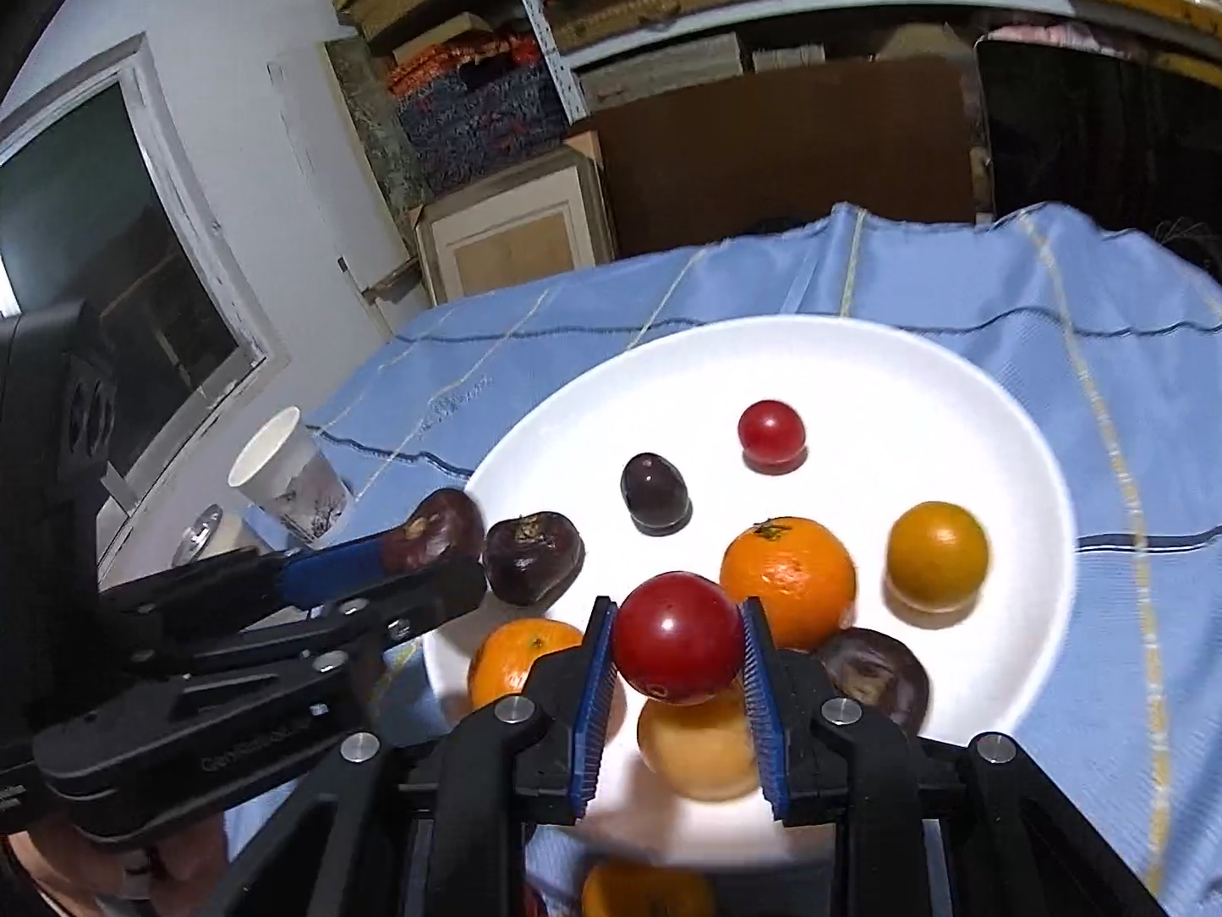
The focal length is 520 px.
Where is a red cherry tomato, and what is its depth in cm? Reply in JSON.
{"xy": [678, 631], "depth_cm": 10.3}
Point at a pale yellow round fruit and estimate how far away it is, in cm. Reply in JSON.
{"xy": [698, 749], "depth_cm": 12.2}
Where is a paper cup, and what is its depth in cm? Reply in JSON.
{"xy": [279, 467], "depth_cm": 26.2}
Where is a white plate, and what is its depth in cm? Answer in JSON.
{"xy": [904, 421], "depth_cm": 22.3}
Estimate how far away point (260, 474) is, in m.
0.251
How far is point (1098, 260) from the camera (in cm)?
28.4
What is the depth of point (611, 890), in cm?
10.3
